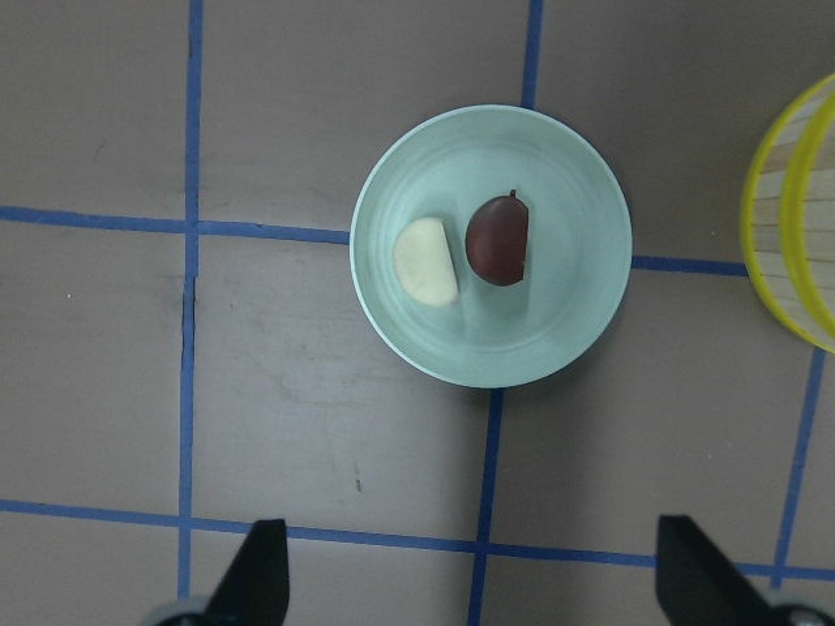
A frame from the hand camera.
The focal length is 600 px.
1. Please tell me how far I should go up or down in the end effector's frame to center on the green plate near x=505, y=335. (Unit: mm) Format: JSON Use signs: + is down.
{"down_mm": -10}
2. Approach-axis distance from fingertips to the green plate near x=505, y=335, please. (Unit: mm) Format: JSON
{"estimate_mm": 302}
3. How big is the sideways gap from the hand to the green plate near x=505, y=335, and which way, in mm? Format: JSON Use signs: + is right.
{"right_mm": 52}
